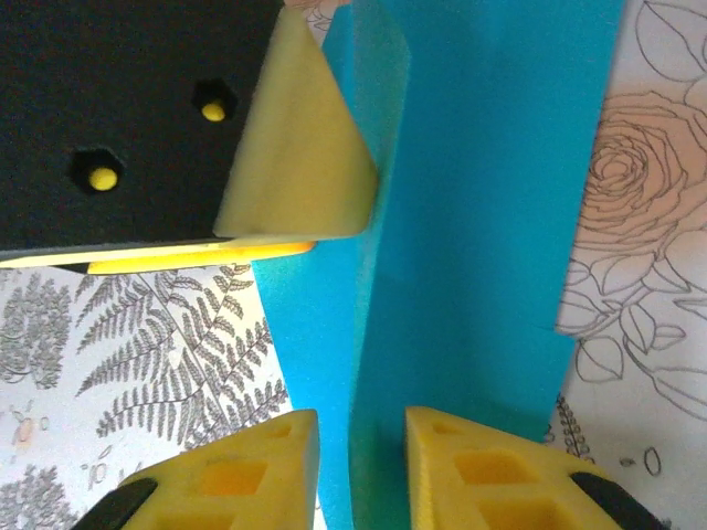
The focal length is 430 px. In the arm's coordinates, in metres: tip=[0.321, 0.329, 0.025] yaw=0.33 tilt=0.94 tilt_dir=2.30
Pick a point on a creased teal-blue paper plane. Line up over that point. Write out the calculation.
Creased teal-blue paper plane: pixel (428, 309)
Where the gripper would land: (366, 429)
Gap right in the picture ≈ 0.015 m
Gap up in the picture ≈ 0.026 m
Picture right, in the arm's axes = (cos(yaw), sin(yaw)) = (cos(0.33), sin(0.33)) = (0.946, 0.324)
Picture up, in the arm's axes = (-sin(yaw), cos(yaw)) = (-0.324, 0.946)
Move = gap right * picture right + gap up * picture up = 0.015 * (0.946, 0.324) + 0.026 * (-0.324, 0.946) = (0.006, 0.029) m
Goal = tip + move = (0.321, 0.329) + (0.006, 0.029) = (0.327, 0.358) m
Length of the move = sqrt(0.006^2 + 0.029^2) = 0.030 m
Lined up before the move (within 0.02 m)? 0.030 >= 0.02, so no
